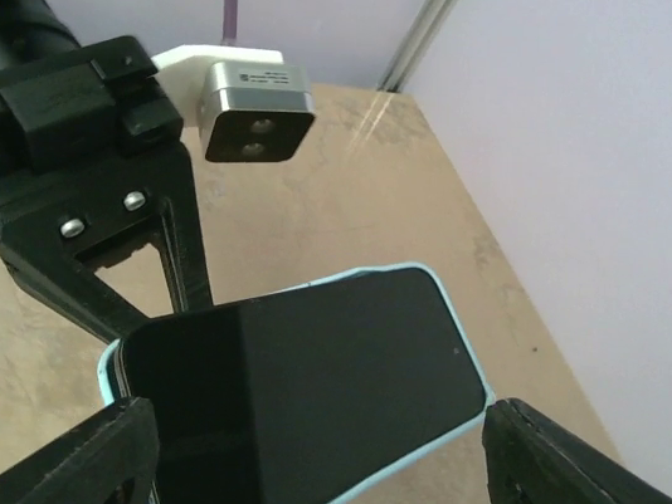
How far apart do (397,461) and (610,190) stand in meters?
0.481

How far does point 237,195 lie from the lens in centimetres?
54.7

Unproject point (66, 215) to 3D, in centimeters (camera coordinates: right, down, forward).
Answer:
(-8.2, -1.1, 14.7)

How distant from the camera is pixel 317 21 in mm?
704

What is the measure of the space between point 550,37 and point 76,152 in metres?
0.602

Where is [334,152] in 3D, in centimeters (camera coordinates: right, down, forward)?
(-0.3, -13.3, 66.0)

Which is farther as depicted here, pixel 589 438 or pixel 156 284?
pixel 589 438

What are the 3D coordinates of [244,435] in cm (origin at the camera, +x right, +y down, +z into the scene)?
(-2.8, 5.7, 15.1)

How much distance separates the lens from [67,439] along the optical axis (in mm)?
71

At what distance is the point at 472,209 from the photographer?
2.328ft

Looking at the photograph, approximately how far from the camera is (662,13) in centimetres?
48.8

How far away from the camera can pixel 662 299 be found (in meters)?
0.506

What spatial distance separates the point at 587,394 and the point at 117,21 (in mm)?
729

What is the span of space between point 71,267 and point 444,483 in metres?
0.408

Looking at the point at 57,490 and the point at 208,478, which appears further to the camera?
the point at 208,478

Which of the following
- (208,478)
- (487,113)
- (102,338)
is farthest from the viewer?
(487,113)

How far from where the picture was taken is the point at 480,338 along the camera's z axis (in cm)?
57.0

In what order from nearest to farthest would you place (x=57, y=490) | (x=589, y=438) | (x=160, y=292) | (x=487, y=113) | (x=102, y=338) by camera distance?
1. (x=57, y=490)
2. (x=102, y=338)
3. (x=160, y=292)
4. (x=589, y=438)
5. (x=487, y=113)

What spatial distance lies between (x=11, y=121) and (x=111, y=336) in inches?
2.84

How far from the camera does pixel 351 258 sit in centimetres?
56.2

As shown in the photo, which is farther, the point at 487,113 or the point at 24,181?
the point at 487,113

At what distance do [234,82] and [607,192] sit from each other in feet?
1.626

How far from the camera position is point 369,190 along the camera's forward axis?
644 millimetres
